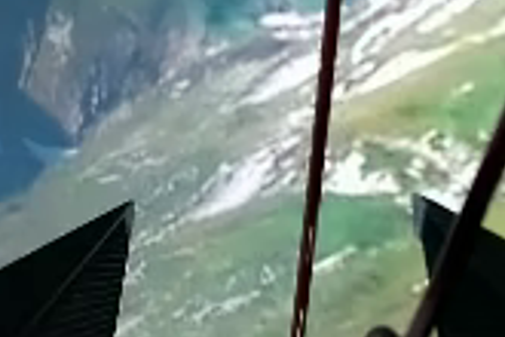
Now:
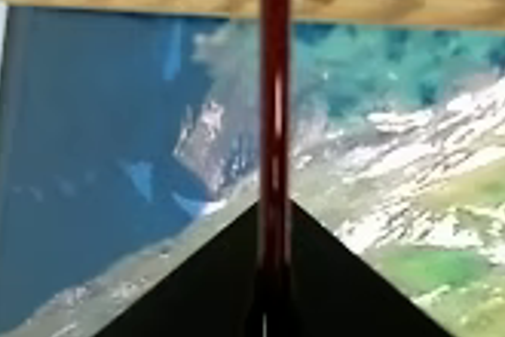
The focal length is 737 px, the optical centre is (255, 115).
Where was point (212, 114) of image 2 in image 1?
[59, 30]
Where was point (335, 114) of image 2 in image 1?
[216, 20]
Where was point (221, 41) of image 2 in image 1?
out of view
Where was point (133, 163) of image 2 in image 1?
out of view
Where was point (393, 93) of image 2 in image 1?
out of view
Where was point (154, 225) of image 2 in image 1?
[6, 181]
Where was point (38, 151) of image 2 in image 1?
out of view
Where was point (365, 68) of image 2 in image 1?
out of view
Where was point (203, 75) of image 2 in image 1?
out of view
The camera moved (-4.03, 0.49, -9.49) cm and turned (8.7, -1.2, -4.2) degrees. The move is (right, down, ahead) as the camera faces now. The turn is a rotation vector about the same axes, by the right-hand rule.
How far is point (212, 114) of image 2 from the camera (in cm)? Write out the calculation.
Match in image 1: (59, 30)
Lens distortion: small
With the camera's turn undone = (59, 30) rotated by (-8.7, 1.2, 4.2) degrees = (79, 129)
Parallax in x = 79 - 212 = -133 px
Pixels from centre = 79 - 255 = -176 px
Depth = (focal length * move right - pixels from centre * move ahead) / parallax = (737 * (-4.03) - (-176) * (-9.49)) / (-133) = (-2970.11 - 1670.24) / (-133) = -4640.35 / (-133) = 34.9 cm
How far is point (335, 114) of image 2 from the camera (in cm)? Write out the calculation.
Match in image 1: (216, 20)
Lens distortion: small
With the camera's turn undone = (216, 20) rotated by (-8.7, 1.2, 4.2) degrees = (235, 130)
Parallax in x = 235 - 335 = -100 px
Pixels from centre = 235 - 255 = -20 px
Depth = (focal length * move right - pixels from centre * move ahead) / parallax = (737 * (-4.03) - (-20) * (-9.49)) / (-100) = (-2970.11 - 189.8) / (-100) = -3159.91 / (-100) = 31.6 cm
